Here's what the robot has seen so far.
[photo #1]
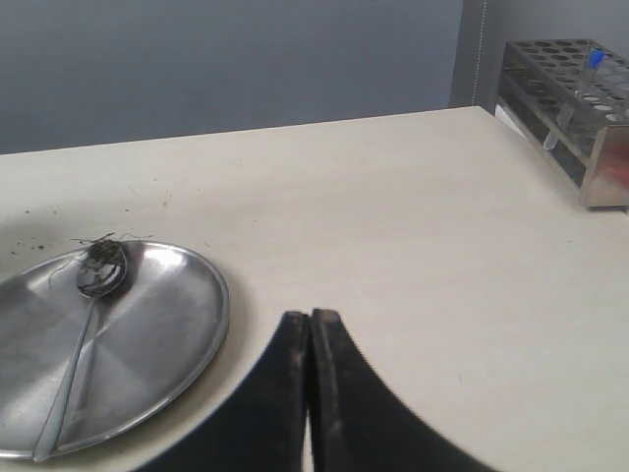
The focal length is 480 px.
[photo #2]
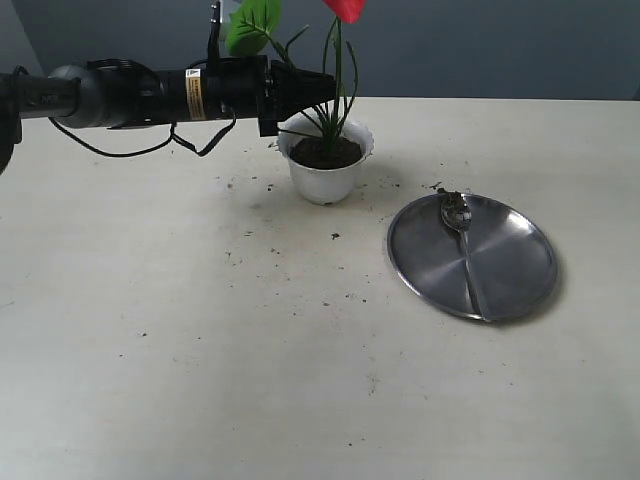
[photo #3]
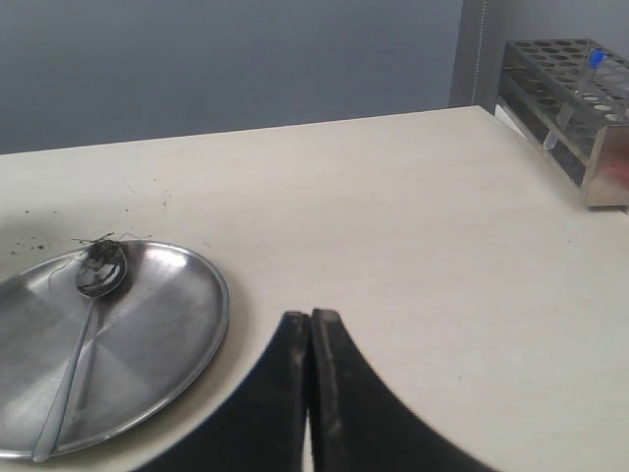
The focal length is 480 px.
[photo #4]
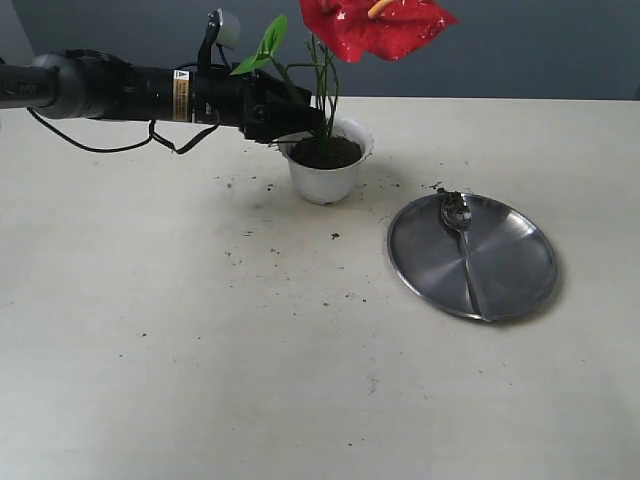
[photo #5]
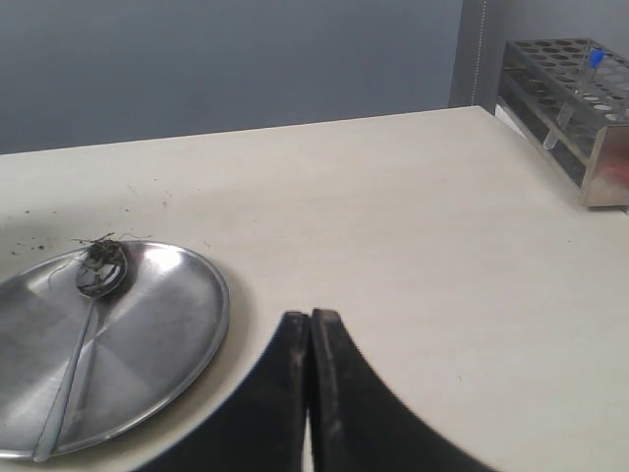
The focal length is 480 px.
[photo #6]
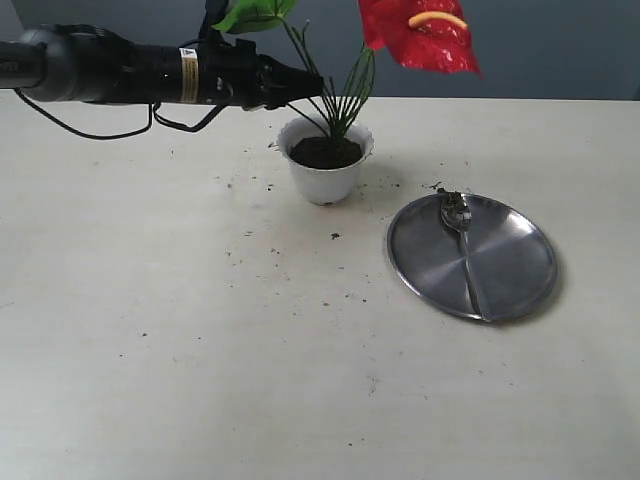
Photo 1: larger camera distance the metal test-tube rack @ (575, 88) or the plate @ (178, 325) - The metal test-tube rack
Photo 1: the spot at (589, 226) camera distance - 465 millimeters
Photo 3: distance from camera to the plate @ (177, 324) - 370 millimeters
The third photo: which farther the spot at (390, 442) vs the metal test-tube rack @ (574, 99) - The metal test-tube rack @ (574, 99)
